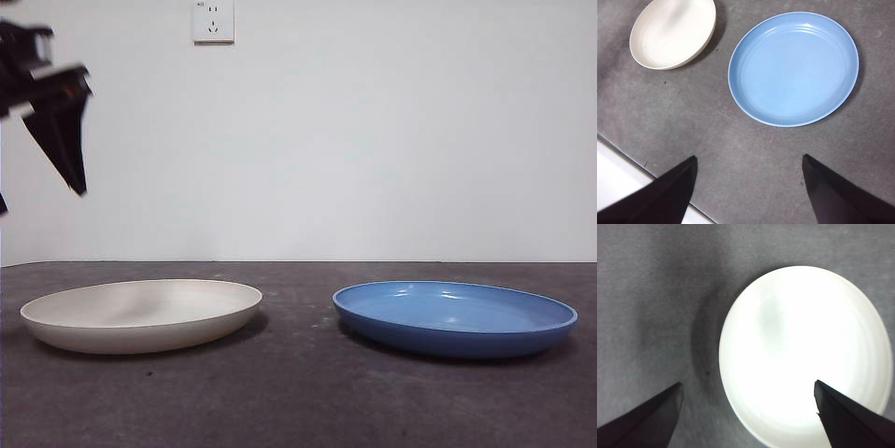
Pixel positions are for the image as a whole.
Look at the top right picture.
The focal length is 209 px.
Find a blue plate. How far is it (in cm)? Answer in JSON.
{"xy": [793, 67], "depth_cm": 34.8}
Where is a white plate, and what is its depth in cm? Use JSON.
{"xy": [674, 31], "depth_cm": 44.2}
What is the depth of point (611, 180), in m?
0.38
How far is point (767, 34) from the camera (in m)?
0.37
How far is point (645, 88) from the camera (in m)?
0.43
